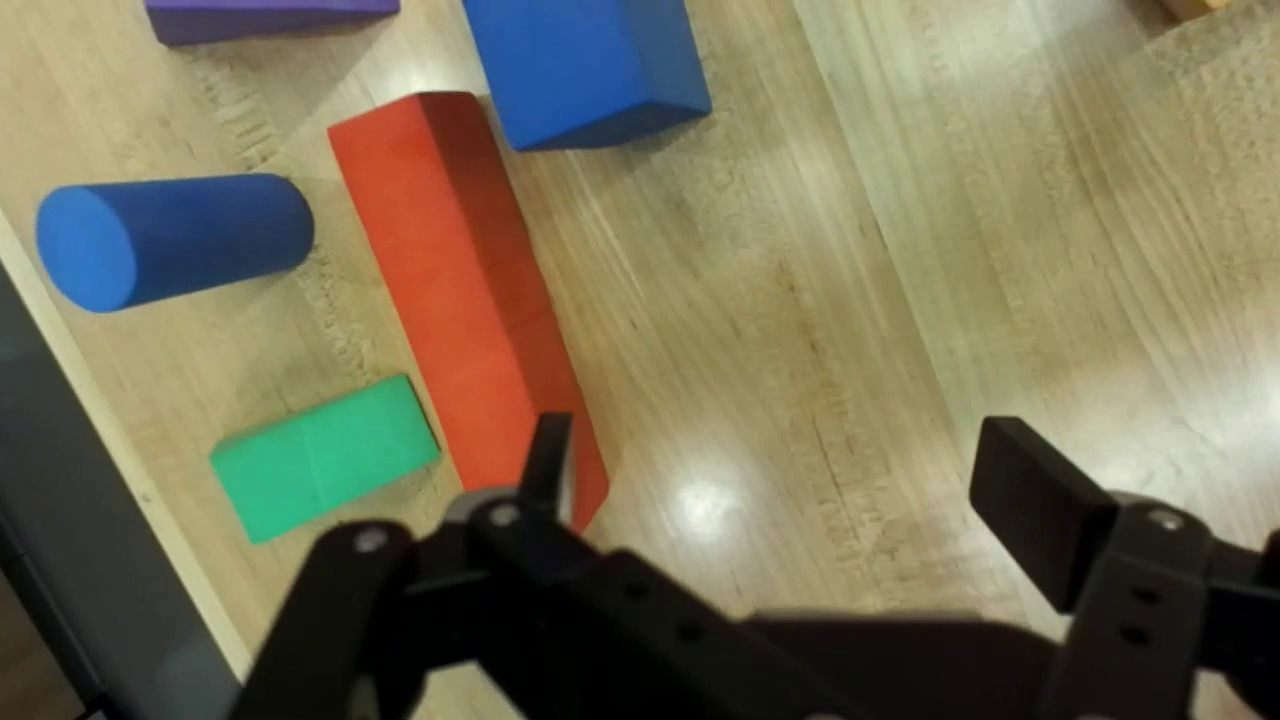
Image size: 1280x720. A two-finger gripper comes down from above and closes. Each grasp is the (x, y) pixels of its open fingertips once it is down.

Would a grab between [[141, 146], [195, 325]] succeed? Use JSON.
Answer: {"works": true}

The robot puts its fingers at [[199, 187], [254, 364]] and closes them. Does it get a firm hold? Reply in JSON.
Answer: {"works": false, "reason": "finger_hits_object"}

